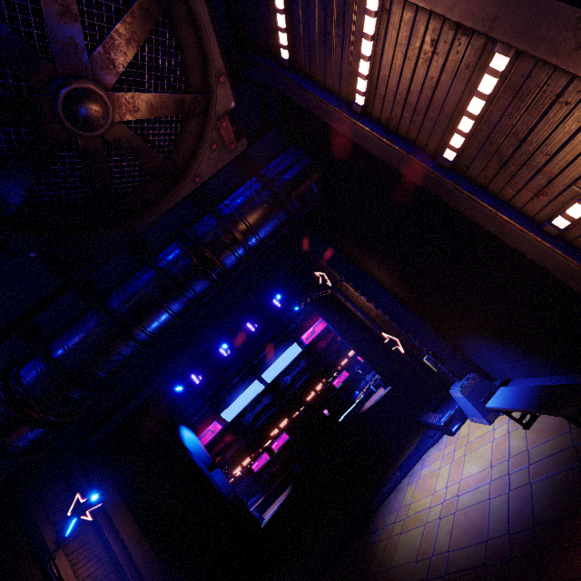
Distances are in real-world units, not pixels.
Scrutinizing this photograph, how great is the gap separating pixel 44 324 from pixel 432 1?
29.5 ft

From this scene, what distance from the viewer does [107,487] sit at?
12.1 meters

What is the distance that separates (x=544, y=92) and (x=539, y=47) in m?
0.53

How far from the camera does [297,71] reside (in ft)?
17.6

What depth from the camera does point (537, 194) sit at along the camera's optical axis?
12.1 ft

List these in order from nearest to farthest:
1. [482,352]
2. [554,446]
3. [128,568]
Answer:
[554,446]
[482,352]
[128,568]

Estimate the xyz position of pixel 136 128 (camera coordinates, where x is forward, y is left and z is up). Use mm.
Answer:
(4965, 2630, 2769)

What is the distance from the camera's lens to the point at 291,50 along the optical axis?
5137 millimetres

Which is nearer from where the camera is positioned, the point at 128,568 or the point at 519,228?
the point at 519,228

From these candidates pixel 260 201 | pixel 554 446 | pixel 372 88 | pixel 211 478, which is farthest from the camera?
pixel 211 478

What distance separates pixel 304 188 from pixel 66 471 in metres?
14.0

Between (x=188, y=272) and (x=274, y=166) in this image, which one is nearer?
(x=188, y=272)

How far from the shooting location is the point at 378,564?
270 inches

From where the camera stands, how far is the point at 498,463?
244 inches

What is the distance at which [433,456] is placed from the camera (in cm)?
881

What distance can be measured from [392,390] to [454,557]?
58.8 ft

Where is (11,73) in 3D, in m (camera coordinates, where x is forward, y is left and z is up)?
(3.51, 3.38, 2.63)

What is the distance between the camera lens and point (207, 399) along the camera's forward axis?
27094mm

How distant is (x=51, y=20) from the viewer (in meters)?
3.26

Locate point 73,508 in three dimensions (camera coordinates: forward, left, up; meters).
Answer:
(10.64, 7.93, -8.00)

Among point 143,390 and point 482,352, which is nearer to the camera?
point 482,352

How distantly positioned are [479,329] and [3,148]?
33.7 feet

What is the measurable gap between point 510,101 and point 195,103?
15.1ft
